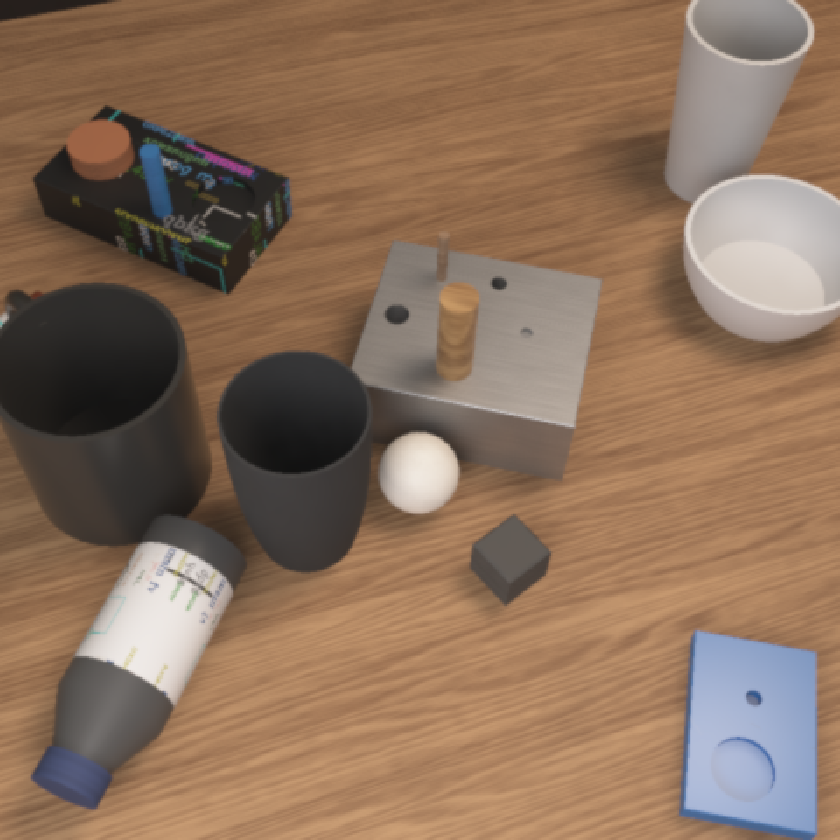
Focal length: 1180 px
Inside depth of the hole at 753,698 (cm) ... 0.6
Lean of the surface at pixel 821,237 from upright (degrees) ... 21
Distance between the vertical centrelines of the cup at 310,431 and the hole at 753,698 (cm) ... 22.4
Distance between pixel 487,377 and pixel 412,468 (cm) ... 5.9
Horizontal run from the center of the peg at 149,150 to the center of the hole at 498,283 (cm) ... 19.5
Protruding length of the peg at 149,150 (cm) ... 4.5
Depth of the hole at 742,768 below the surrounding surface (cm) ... 0.4
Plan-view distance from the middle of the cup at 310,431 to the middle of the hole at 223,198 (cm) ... 20.2
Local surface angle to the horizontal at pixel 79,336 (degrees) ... 90
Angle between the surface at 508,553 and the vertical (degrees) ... 90
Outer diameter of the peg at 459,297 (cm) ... 1.8
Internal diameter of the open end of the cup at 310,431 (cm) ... 6.2
